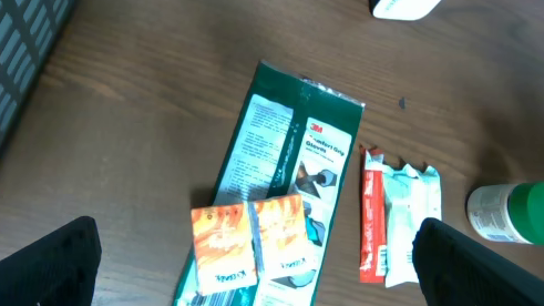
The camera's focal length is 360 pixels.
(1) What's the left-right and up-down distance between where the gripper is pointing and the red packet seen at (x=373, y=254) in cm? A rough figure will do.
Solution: right by 13, down by 24
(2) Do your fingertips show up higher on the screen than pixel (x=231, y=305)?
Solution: Yes.
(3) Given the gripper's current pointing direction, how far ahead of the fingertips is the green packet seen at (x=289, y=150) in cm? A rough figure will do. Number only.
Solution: 27
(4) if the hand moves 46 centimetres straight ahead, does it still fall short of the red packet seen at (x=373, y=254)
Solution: No.
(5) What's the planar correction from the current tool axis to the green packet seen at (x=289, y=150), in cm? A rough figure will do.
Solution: right by 4, down by 15
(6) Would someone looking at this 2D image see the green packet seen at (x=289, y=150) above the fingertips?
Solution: Yes.
